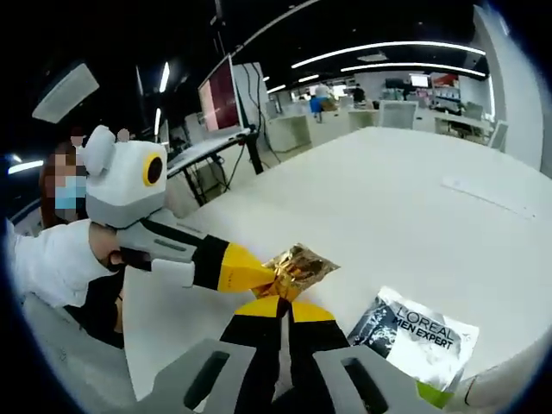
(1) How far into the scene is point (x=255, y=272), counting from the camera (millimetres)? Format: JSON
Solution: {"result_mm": 131}
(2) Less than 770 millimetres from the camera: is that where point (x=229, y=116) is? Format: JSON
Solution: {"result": true}
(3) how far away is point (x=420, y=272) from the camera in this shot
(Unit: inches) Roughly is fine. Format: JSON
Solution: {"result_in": 6}
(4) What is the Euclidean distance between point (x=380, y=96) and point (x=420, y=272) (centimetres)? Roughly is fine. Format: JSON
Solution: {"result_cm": 564}
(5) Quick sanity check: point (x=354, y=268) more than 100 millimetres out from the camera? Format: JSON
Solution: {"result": true}
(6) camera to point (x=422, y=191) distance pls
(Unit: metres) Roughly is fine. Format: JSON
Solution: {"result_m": 0.26}
